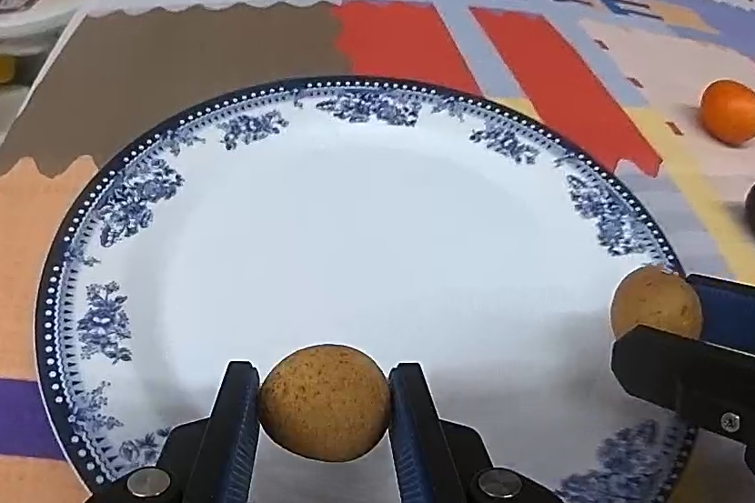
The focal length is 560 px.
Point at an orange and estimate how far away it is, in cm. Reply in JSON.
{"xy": [730, 109], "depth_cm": 24.5}
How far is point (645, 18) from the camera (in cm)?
39.0
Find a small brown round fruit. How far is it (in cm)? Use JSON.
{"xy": [327, 400], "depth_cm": 10.4}
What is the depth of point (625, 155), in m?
0.245
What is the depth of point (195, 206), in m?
0.196
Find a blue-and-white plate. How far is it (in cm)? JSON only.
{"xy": [422, 224], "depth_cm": 19.8}
